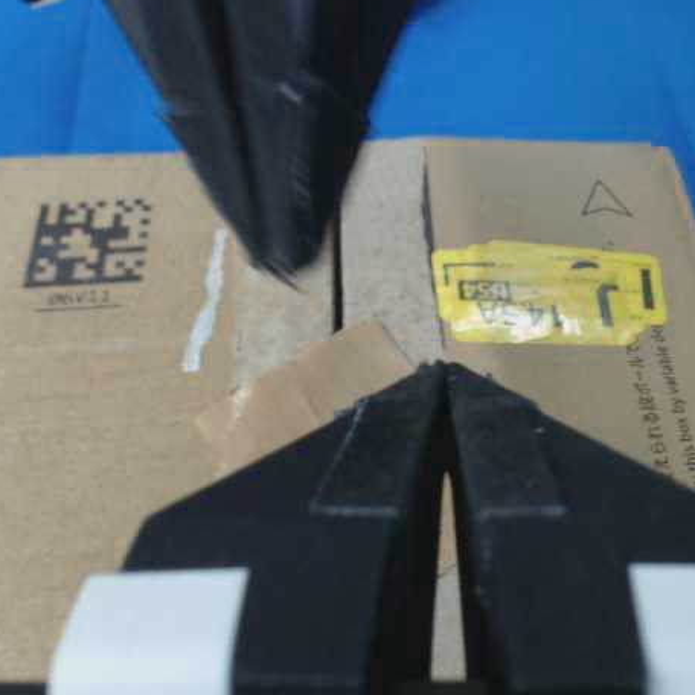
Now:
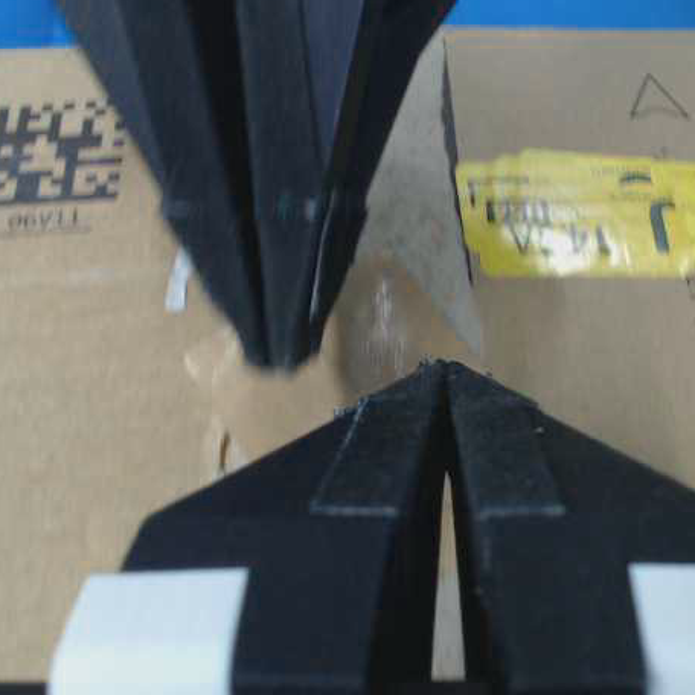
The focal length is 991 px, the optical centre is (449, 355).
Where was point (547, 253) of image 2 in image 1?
[509, 325]
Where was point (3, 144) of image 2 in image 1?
[44, 234]
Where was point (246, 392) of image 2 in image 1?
[249, 444]
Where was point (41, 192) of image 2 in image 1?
[77, 275]
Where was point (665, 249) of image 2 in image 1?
[609, 323]
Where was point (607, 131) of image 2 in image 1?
[561, 226]
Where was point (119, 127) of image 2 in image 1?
[144, 222]
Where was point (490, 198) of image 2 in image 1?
[461, 279]
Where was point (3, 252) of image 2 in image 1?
[45, 323]
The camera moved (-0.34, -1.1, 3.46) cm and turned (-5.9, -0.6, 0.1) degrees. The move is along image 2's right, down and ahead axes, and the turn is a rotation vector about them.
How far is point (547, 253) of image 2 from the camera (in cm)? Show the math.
Match in image 1: (509, 325)
Lens distortion: small
Corrected for the turn = (509, 325) rotated by (5.9, 0.6, -0.1) degrees = (520, 222)
Shift in y = 222 − 253 = -31 px
Pixels from centre = 222 − 355 = -133 px
Depth = (focal length × move down − pixels from centre × move ahead) ÷ shift = (991 × (-1.1) − (-133) × 3.46) ÷ (-31) = (-1090.1 − (-460.18)) ÷ (-31) = -629.92 ÷ (-31) = 20.3 cm
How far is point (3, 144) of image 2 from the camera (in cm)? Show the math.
Match in image 1: (44, 234)
Lens distortion: small
Corrected for the turn = (44, 234) rotated by (5.9, 0.6, -0.1) degrees = (49, 130)
Shift in x = 49 − 3 = 46 px
Pixels from centre = 49 − 449 = -400 px
Depth = (focal length × move right − pixels from centre × move ahead) ÷ shift = (991 × (-0.34) − (-400) × 3.46) ÷ 46 = (-336.94 − (-1384)) ÷ 46 = 1047.06 ÷ 46 = 22.8 cm
